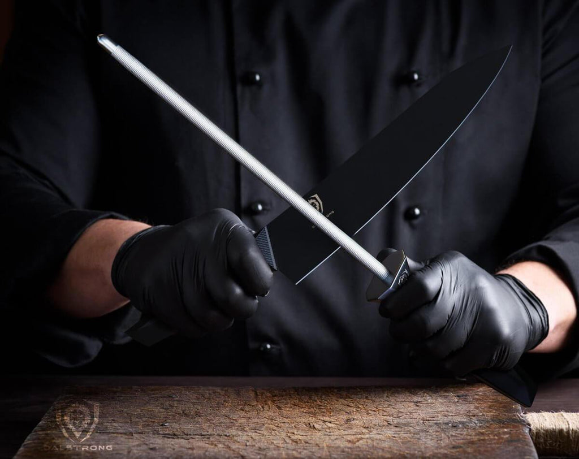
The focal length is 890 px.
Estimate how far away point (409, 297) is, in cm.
61.4
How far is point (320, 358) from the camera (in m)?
0.837
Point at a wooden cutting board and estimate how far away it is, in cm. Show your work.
Position in the image: (279, 420)
Opposite edges: (27, 437), (522, 420)
Size in pixels = sqrt((522 - 27)^2 + (437 - 420)^2) = 495 px
Physical size ≈ 33.4 cm
Distance from the camera = focal length * physical size / size in pixels = 890 * 33.4 / 495 = 60.1 cm
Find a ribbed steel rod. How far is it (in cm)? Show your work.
Position in the image: (242, 157)
Opposite edges: (99, 37), (388, 275)
Size in pixels = sqrt((388 - 99)^2 + (275 - 37)^2) = 374 px
Physical size ≈ 24.5 cm
Distance from the camera = focal length * physical size / size in pixels = 890 * 24.5 / 374 = 58.3 cm
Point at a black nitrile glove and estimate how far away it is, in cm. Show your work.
Position in the image: (465, 314)
Opposite edges: (387, 298), (547, 333)
Size in pixels = sqrt((547 - 387)^2 + (333 - 298)^2) = 164 px
Physical size ≈ 11.7 cm
Distance from the camera = focal length * physical size / size in pixels = 890 * 11.7 / 164 = 63.5 cm
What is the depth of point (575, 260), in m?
0.701
